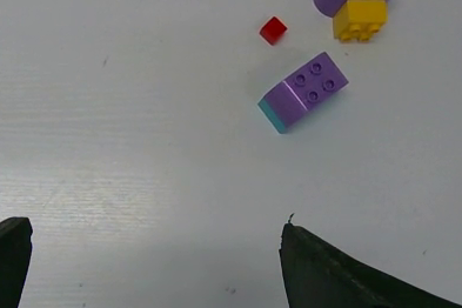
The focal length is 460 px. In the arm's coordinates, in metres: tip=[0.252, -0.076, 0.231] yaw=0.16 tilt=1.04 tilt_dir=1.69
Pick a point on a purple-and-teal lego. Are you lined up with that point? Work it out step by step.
Purple-and-teal lego: pixel (304, 92)
Where the gripper would land, going straight down: (145, 244)
Offset right in the picture ≈ 0.117 m
Offset up in the picture ≈ 0.114 m
Picture right, in the arm's axes = (cos(yaw), sin(yaw)) = (cos(0.16), sin(0.16)) = (0.987, 0.159)
Picture up, in the arm's axes = (-sin(yaw), cos(yaw)) = (-0.159, 0.987)
Move = offset right · picture right + offset up · picture up = 0.117 · (0.987, 0.159) + 0.114 · (-0.159, 0.987) = (0.097, 0.131) m
Target = tip + move = (0.252, -0.076) + (0.097, 0.131) = (0.349, 0.055) m
Distance to move = √(0.097² + 0.131²) = 0.163 m
Lined up (within 0.02 m)? 0.163 ≥ 0.02, so no
